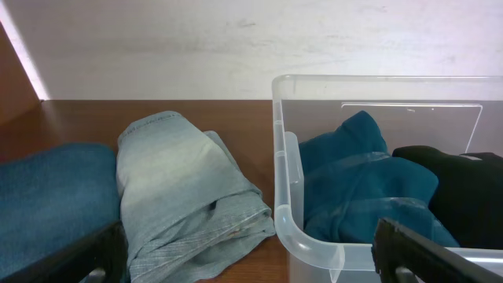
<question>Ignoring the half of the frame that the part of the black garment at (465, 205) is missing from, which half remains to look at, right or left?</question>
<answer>Right.</answer>
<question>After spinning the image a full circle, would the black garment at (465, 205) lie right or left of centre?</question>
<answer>Right.</answer>
